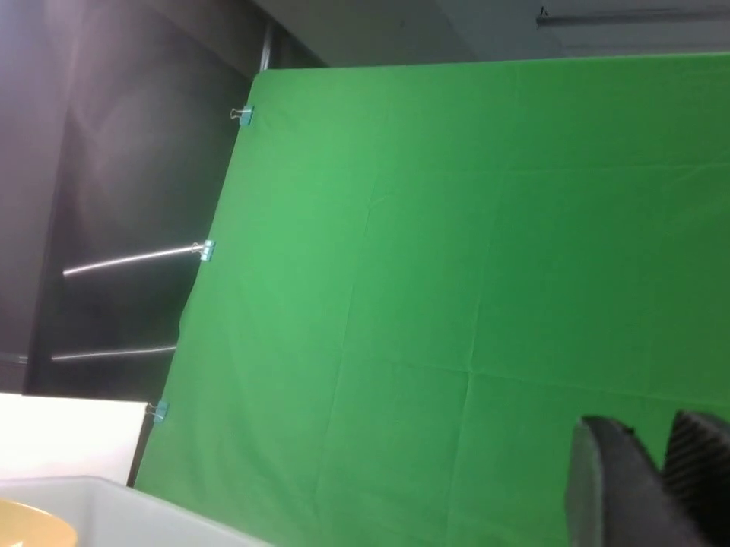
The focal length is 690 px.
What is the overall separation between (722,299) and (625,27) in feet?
6.325

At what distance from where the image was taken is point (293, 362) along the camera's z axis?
900 millimetres

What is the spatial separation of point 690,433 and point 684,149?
2.214 ft

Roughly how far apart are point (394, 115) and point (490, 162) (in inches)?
6.15

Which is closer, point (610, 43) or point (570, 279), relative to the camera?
point (570, 279)

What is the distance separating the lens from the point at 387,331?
835 millimetres

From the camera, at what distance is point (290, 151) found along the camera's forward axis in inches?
38.16

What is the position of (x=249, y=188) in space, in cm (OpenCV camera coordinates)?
(-16.4, -12.2, 99.5)

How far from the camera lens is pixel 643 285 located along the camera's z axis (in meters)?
0.688

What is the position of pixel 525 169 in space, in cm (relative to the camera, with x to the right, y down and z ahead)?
(18.3, -11.8, 78.1)

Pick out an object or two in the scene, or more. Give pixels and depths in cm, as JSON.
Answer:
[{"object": "green backdrop", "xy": [541, 266], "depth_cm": 74.9}]

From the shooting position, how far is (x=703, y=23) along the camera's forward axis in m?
2.176

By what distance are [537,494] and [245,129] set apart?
2.120ft

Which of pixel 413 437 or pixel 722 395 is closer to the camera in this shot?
pixel 722 395

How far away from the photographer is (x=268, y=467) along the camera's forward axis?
0.891m

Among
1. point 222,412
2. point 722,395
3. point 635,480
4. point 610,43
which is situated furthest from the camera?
point 610,43

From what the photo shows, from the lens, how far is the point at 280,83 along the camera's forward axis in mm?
1008

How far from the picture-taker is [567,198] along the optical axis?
2.457ft
